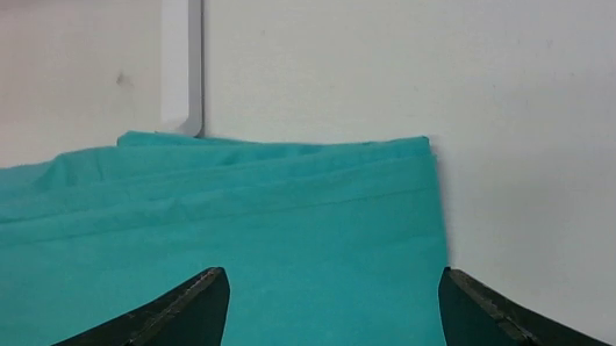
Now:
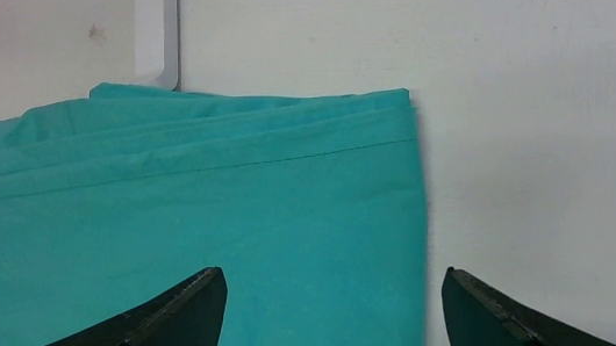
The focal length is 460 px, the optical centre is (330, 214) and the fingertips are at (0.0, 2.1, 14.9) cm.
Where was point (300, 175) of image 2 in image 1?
[322, 222]
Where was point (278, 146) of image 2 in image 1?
[300, 193]
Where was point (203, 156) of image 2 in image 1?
[227, 202]
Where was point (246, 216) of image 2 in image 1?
[269, 262]
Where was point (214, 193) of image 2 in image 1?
[237, 239]
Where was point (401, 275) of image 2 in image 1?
[422, 322]
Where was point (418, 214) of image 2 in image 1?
[439, 261]
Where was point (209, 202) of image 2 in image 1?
[232, 248]
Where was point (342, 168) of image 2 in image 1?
[363, 215]
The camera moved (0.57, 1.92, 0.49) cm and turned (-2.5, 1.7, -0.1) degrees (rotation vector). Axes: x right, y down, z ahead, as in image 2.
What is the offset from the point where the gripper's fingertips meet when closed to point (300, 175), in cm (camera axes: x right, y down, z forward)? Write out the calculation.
Same point in image 1: (322, 222)
Lens distortion: small
With the camera's turn undone = (322, 222) rotated by (2.5, -1.7, 0.1) degrees = (308, 202)
Shift in y = 202 - 175 = 27 px
Pixels from centre = 202 - 214 = -12 px
Depth = (focal length * move down - pixels from centre * move ahead) / shift = (460 * 1.92 - (-12) * 0.49) / 27 = (883.2 - (-5.88)) / 27 = 889.08 / 27 = 32.9 cm
Right of the camera = (x - centre x) * depth / focal length = (300 - 330) * 32.9 / 460 = -2.1 cm
Down from the camera = (y - centre y) * depth / focal length = (175 - 214) * 32.9 / 460 = -2.8 cm
From the fingertips = (right, down, depth) - fingertips = (-2.1, -2.8, 32.9) - (0.0, 2.1, 14.9) = (-2.1, -4.9, 18.0) cm
Is that point where the fingertips would close? no
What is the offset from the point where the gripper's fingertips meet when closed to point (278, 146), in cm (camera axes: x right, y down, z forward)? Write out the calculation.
Same point in image 1: (300, 193)
Lens distortion: small
With the camera's turn undone = (300, 193) rotated by (2.5, -1.7, 0.1) degrees = (286, 173)
Shift in y = 173 - 146 = 27 px
Pixels from centre = 173 - 214 = -41 px
Depth = (focal length * move down - pixels from centre * move ahead) / shift = (460 * 1.92 - (-41) * 0.49) / 27 = (883.2 - (-20.09)) / 27 = 903.29 / 27 = 33.5 cm
Right of the camera = (x - centre x) * depth / focal length = (278 - 330) * 33.5 / 460 = -3.8 cm
Down from the camera = (y - centre y) * depth / focal length = (146 - 214) * 33.5 / 460 = -5.0 cm
From the fingertips = (right, down, depth) - fingertips = (-3.8, -5.0, 33.5) - (0.0, 2.1, 14.9) = (-3.8, -7.1, 18.6) cm
Is that point where the fingertips would close? no
